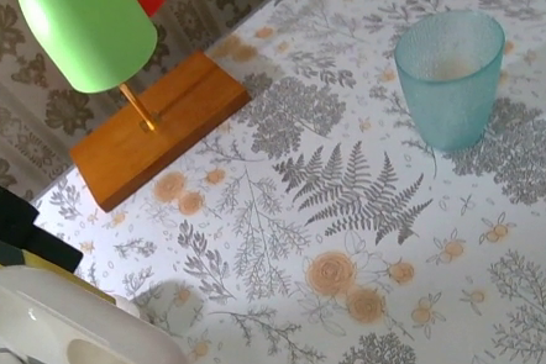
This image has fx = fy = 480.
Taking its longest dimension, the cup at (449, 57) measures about 11.3 centimetres.
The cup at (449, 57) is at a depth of 39.3 centimetres.
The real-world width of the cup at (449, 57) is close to 7.0 centimetres.
